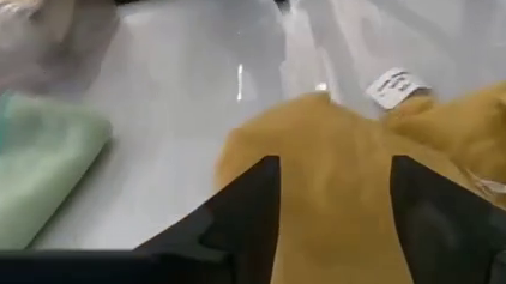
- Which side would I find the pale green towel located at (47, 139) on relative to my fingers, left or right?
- Left.
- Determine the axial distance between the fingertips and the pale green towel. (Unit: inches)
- 7.1 in.
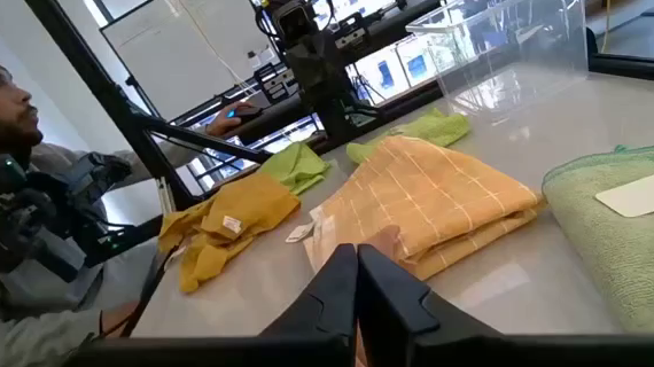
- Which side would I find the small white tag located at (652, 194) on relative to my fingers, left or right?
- Right.
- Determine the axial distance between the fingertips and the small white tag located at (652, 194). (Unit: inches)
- 5.9 in.
